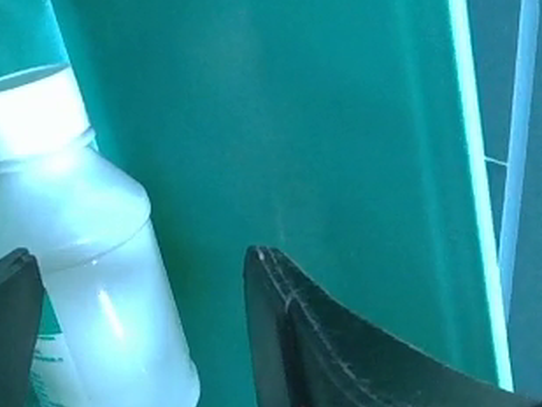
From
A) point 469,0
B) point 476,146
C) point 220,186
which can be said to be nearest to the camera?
point 476,146

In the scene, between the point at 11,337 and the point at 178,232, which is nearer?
the point at 11,337

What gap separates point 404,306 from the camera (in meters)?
0.140

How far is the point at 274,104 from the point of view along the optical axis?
0.140 metres

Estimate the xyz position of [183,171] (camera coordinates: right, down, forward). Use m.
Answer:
(-0.023, -0.008, 0.175)

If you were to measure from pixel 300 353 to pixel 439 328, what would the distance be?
0.155ft

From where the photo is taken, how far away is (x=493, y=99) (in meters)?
0.297

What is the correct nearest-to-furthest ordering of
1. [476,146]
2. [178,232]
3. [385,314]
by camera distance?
[476,146] < [385,314] < [178,232]

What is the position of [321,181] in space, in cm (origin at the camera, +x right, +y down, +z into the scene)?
(1.0, -0.4, 14.1)

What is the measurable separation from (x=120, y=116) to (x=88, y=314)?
5.6cm

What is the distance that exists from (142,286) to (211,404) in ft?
0.150

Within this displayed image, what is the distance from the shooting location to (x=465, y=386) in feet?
0.258

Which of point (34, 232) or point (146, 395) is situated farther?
point (146, 395)

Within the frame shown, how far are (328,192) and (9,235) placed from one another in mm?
74

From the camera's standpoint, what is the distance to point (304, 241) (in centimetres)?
15.3

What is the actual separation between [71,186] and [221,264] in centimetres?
4.5

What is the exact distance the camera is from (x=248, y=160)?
155 millimetres

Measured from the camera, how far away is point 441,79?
11.1 cm

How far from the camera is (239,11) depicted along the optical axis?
0.441ft

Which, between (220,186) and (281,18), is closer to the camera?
(281,18)

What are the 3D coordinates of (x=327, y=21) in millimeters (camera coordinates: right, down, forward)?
(10, -31, 121)

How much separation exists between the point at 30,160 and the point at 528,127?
10.97 inches

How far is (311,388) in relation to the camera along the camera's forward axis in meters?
0.090
